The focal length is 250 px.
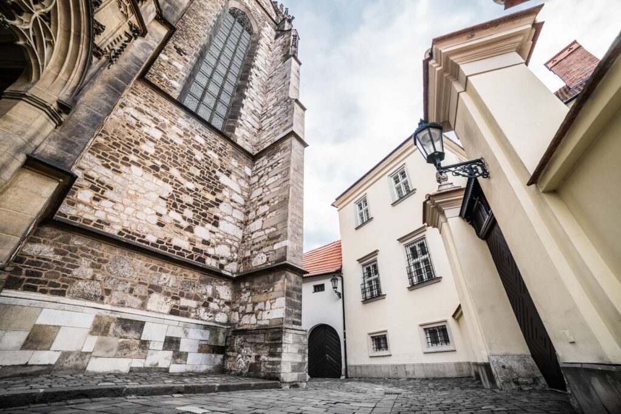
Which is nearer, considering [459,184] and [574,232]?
[574,232]

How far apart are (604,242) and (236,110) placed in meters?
9.35

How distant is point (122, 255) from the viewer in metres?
4.58

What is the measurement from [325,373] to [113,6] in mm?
13034

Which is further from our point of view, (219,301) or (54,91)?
(219,301)

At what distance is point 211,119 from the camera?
8398 millimetres

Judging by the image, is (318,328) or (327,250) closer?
(318,328)

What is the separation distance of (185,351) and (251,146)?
20.5 feet

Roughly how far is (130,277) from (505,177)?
602 cm

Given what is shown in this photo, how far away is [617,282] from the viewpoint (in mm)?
2070

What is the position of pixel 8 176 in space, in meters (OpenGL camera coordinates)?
(-3.31, 0.33, -2.77)

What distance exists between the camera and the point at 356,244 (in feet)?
40.4

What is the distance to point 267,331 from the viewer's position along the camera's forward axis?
4938mm

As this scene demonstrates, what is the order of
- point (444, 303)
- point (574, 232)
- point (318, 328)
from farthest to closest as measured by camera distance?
point (318, 328) → point (444, 303) → point (574, 232)

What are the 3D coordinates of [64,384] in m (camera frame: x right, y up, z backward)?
(-2.75, -1.99, -2.82)

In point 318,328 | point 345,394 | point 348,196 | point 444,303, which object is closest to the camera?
point 345,394

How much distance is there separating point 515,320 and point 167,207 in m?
7.29

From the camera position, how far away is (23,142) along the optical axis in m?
2.94

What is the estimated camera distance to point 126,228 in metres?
4.79

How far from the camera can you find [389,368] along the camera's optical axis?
28.8 feet

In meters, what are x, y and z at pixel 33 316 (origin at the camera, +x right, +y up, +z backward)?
(-3.76, -1.49, -3.43)

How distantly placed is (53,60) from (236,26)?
10.8 m

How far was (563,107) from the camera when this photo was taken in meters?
2.99
